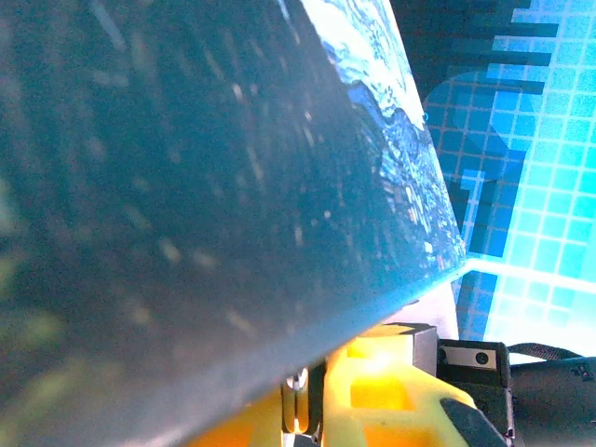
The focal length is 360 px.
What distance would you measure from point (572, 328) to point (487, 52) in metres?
0.457

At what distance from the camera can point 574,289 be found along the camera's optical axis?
55.8 centimetres

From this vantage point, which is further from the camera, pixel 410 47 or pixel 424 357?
pixel 410 47

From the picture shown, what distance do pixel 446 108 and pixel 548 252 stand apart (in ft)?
0.925

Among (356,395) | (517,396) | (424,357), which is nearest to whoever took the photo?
(356,395)

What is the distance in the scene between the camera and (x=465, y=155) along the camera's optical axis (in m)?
0.597

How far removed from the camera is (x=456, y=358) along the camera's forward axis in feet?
0.608

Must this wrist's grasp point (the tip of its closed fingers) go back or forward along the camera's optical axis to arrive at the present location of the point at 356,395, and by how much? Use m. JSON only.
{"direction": "back", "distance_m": 0.023}

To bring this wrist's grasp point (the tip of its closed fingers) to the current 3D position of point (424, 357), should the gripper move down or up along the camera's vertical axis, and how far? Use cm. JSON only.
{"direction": "down", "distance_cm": 2.3}

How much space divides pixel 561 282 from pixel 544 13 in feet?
1.368

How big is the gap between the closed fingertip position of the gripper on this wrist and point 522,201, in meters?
0.604

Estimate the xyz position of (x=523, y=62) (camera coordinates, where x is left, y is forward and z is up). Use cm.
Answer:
(-35.5, 56.4, 25.2)

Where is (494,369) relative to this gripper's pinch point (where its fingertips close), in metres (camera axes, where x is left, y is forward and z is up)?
(-0.095, 0.082, -0.037)

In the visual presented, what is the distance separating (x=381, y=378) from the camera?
69mm

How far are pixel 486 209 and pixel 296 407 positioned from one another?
612 mm

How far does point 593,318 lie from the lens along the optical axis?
55.2cm

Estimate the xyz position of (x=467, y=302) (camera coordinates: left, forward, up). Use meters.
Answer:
(-0.285, 0.608, -0.134)

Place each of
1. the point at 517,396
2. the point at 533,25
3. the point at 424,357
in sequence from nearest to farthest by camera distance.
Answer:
the point at 424,357 < the point at 517,396 < the point at 533,25

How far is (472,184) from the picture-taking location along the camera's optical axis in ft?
1.954

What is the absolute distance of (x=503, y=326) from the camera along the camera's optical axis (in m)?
0.592

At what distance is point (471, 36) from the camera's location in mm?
583

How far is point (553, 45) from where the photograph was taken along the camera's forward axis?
55.0 centimetres

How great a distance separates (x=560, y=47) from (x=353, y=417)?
27.39 inches

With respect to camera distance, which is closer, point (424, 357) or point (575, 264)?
point (424, 357)

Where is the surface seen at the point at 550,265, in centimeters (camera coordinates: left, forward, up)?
(-40.0, 56.7, -6.8)

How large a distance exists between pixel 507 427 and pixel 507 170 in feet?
1.697

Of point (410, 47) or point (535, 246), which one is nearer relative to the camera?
point (535, 246)
